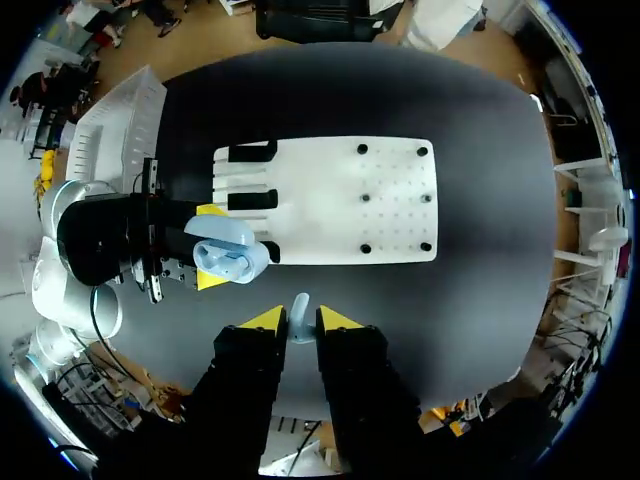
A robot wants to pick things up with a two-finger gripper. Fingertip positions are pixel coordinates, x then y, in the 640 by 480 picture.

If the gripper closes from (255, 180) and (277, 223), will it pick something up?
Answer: Yes

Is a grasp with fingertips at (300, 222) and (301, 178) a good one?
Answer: No

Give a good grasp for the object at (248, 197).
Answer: [[256, 185], [257, 217]]

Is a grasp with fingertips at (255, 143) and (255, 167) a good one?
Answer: Yes

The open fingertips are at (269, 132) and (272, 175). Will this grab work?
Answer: Yes

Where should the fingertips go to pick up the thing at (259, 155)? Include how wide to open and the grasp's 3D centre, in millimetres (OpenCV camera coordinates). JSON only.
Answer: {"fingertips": [[255, 171], [258, 139]], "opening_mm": 42, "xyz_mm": [-64, -97, 247]}

